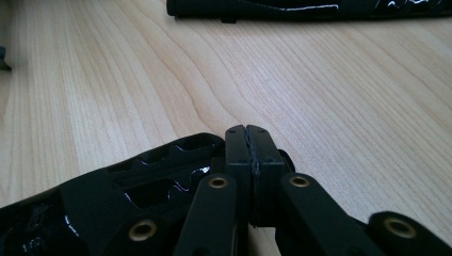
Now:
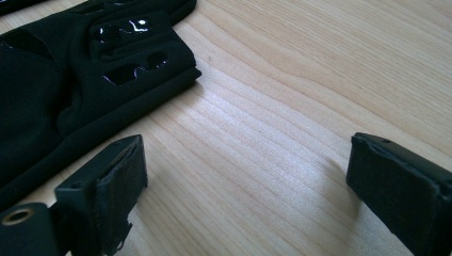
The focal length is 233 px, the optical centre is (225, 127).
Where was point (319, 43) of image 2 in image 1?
out of view
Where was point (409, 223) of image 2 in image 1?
on the gripper
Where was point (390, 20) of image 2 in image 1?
out of view
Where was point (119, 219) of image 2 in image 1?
on the gripper
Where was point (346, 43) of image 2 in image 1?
out of view
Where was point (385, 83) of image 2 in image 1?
out of view
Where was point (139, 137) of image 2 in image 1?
on the gripper
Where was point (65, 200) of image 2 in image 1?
on the gripper
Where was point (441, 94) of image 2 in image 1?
out of view
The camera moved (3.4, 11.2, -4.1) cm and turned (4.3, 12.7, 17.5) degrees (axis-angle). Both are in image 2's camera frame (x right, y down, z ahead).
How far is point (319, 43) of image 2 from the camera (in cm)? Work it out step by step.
In image 1: out of view, so can't triangulate
Estimated depth ≈ 14.1 cm
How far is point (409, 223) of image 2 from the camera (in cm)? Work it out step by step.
In image 1: it moves with the camera, so can't triangulate
Estimated depth ≈ 6.4 cm
